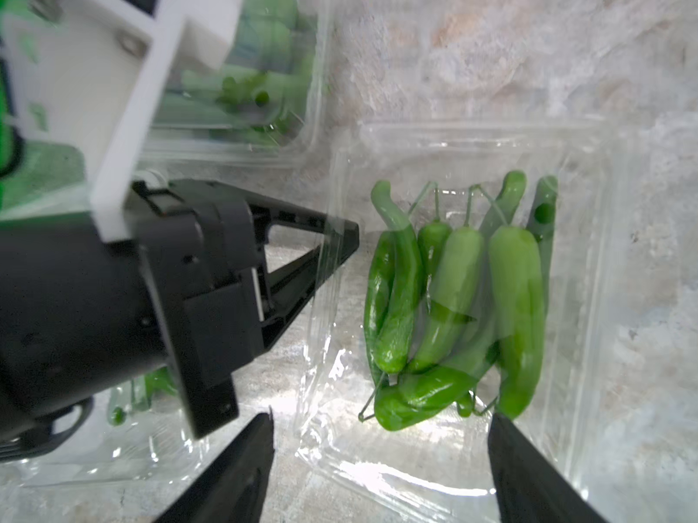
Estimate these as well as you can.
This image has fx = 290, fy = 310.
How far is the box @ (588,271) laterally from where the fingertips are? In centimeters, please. right by 12.5
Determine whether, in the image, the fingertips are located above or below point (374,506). above
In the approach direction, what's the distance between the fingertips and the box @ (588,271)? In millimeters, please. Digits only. 99
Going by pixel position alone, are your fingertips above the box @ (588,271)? no
